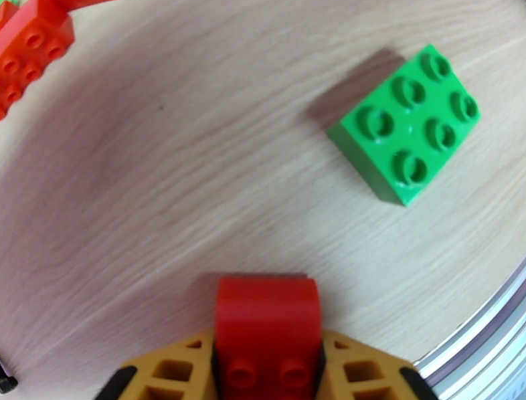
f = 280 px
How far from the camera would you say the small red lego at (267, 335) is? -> 7.3 cm
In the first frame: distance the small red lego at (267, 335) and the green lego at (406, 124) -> 7.2 cm
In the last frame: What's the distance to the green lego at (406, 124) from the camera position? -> 7.0 cm
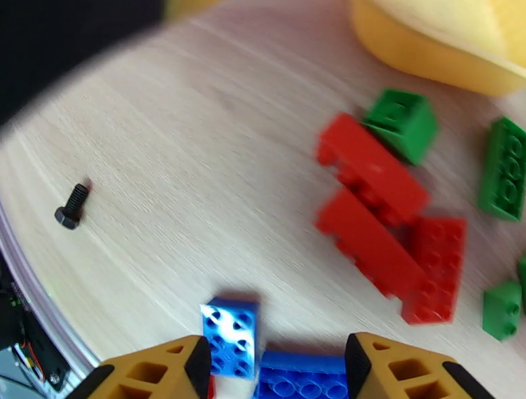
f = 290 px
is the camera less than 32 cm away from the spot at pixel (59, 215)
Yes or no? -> yes
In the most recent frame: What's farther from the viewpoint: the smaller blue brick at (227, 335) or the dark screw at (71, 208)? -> the dark screw
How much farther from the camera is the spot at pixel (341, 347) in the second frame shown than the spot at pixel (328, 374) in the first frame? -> 9.6 cm
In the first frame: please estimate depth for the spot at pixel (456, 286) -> 9.6 cm
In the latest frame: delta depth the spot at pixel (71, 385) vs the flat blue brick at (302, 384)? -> 5.6 cm
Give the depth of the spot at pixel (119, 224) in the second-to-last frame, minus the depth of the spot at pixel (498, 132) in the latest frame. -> -3.9 cm
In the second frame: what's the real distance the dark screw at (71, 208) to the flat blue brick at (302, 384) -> 20.5 cm
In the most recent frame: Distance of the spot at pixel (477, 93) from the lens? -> 14.8 cm
